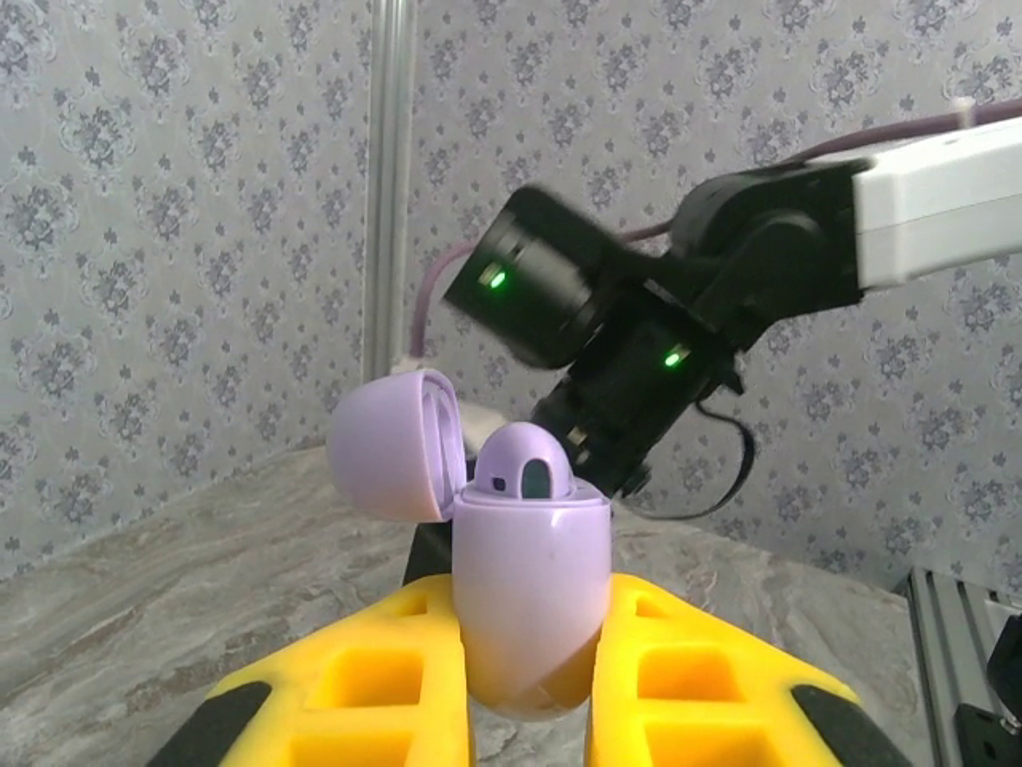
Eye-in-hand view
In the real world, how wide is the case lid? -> From the image, the width of the case lid is estimated at 1.9 cm.
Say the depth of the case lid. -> The distance between the lens and the case lid is 7.9 cm.
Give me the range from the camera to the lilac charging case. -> The lilac charging case is at a depth of 7.2 cm.
